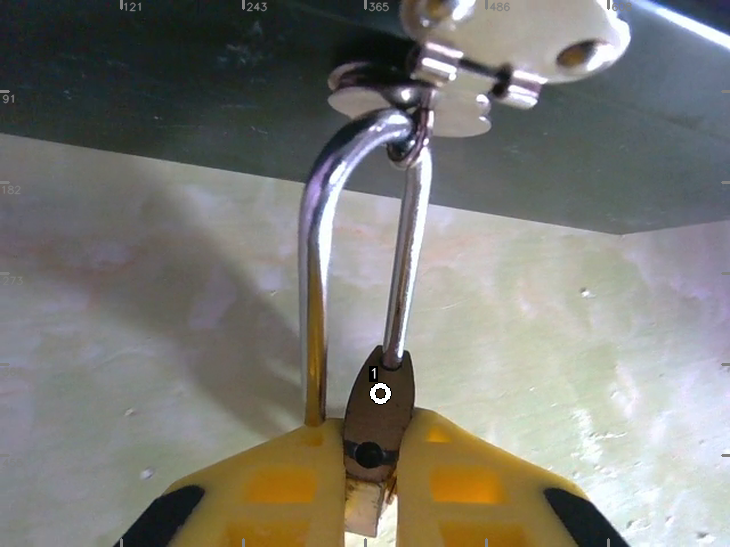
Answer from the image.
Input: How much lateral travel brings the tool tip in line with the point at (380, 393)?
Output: right: 0.2 cm
